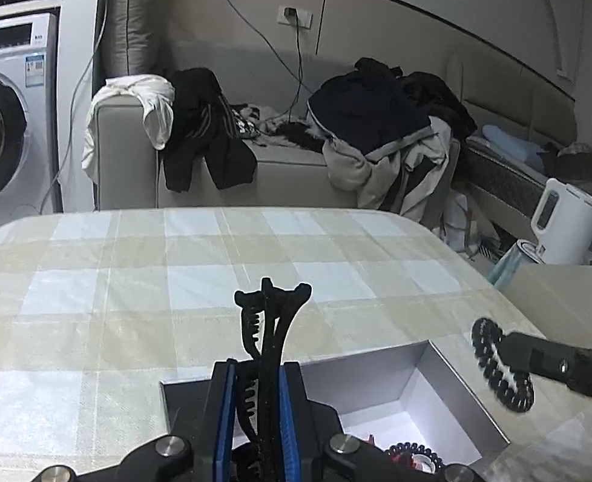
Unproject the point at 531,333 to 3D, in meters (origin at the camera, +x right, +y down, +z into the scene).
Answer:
(0.298, 0.104, 0.390)

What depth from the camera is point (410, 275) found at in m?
0.457

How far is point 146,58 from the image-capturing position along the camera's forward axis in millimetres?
1165

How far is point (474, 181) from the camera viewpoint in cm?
196.8

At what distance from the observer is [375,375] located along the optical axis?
238 millimetres

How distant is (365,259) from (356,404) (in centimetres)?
24.7

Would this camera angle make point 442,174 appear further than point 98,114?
Yes

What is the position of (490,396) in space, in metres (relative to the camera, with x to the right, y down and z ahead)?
(0.182, 0.135, 0.286)

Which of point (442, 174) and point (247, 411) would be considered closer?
point (247, 411)

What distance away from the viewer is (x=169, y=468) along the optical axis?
0.064 metres

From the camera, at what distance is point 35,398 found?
19.8cm

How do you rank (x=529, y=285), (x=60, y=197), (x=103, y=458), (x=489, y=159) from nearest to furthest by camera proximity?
1. (x=103, y=458)
2. (x=529, y=285)
3. (x=60, y=197)
4. (x=489, y=159)

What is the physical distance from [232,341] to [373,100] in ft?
3.987

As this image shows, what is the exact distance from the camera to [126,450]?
18.6cm

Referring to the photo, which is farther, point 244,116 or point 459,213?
point 459,213

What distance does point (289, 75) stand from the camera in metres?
1.589

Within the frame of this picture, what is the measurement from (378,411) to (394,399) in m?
0.017

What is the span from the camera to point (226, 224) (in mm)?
492

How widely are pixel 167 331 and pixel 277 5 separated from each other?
1773mm

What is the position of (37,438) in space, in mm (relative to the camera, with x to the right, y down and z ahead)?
(-165, 124, 172)

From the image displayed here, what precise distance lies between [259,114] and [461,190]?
112.0 centimetres

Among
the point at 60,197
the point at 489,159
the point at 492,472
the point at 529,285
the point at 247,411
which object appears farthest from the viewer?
the point at 489,159

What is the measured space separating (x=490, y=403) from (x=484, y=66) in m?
2.425
